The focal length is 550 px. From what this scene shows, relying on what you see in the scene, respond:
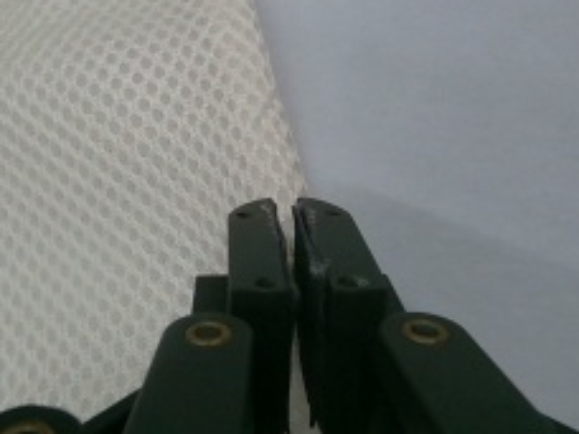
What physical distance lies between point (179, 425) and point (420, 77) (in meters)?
0.121

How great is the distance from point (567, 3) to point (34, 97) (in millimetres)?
144

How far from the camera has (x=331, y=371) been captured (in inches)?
3.10

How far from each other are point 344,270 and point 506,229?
0.224 feet

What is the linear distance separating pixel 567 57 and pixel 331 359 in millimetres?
108

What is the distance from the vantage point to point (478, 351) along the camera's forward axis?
6.9 cm

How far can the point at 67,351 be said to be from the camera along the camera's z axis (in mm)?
120

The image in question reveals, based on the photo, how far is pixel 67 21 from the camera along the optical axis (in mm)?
164

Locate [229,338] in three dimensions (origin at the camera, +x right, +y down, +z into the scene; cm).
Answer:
(-0.8, 1.5, 6.9)

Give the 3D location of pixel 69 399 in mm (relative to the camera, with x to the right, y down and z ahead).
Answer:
(-47, 39, 114)

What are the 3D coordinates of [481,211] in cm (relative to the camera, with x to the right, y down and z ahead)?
(4.6, -0.1, 13.6)

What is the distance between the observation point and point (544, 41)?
14.4 cm

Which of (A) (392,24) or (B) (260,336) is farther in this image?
(A) (392,24)

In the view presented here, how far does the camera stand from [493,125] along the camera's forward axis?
142 mm

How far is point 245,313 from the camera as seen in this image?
0.253 feet

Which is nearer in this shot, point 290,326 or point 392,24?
point 290,326

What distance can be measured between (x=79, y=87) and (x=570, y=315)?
0.135m

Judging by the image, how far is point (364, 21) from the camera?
0.522 ft

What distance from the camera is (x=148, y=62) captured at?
0.490 feet

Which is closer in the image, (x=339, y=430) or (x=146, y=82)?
(x=339, y=430)
